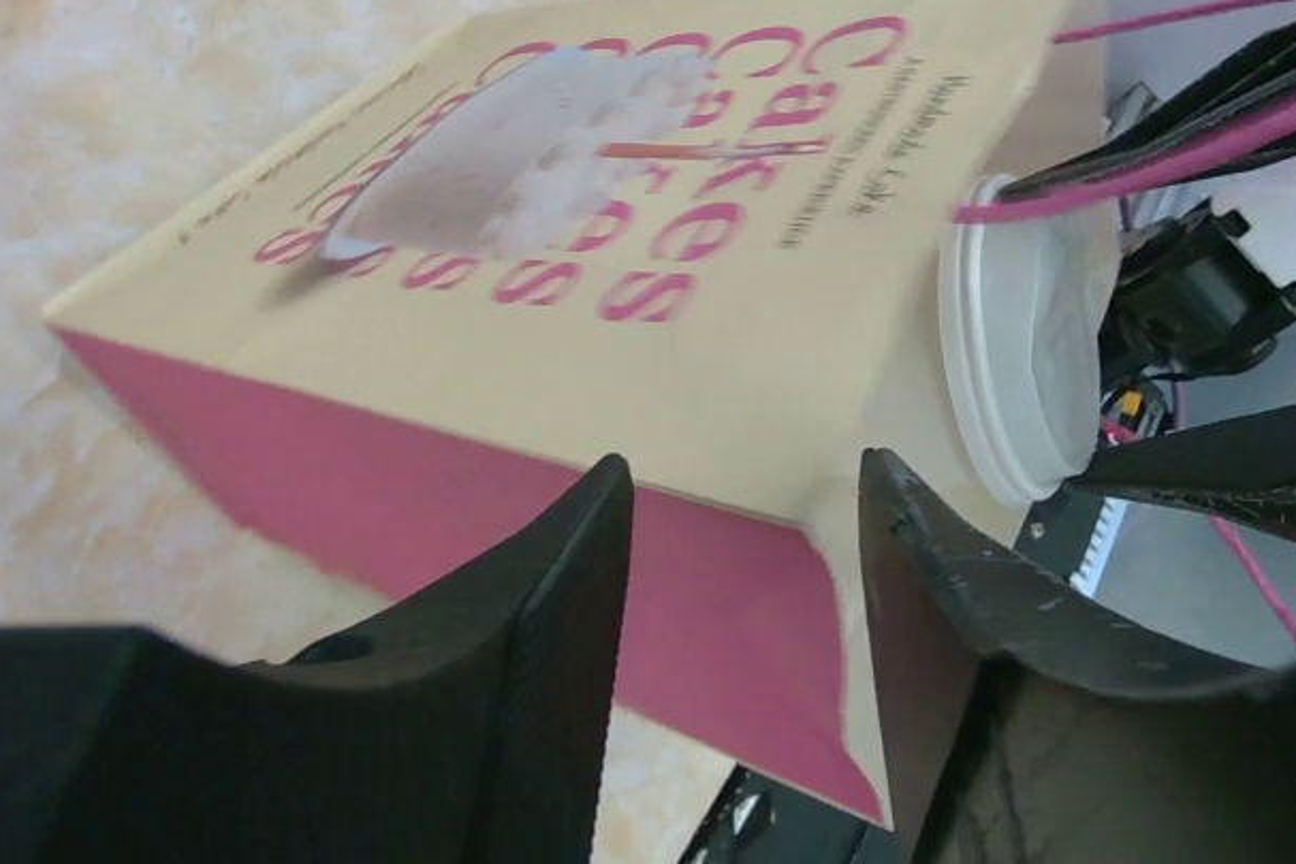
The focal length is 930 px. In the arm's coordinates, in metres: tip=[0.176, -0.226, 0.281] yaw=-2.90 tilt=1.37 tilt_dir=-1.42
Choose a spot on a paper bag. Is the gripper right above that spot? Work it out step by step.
Paper bag: pixel (601, 286)
Going straight down, the gripper lands at: (715, 494)
Error right in the picture ~ -0.014 m
Error up in the picture ~ 0.060 m
Picture right, in the arm's axes = (cos(yaw), sin(yaw)) = (cos(-2.90), sin(-2.90)) = (-0.971, -0.239)
Picture up, in the arm's axes = (-sin(yaw), cos(yaw)) = (0.239, -0.971)
Move = error right * picture right + error up * picture up = -0.014 * (-0.971, -0.239) + 0.060 * (0.239, -0.971) = (0.028, -0.055) m
Goal = tip + move = (0.176, -0.226) + (0.028, -0.055) = (0.204, -0.281) m
Distance to move = sqrt(0.028**2 + (-0.055)**2) = 0.062 m
Lined up (within 0.02 m)? 0.062 >= 0.02, so no
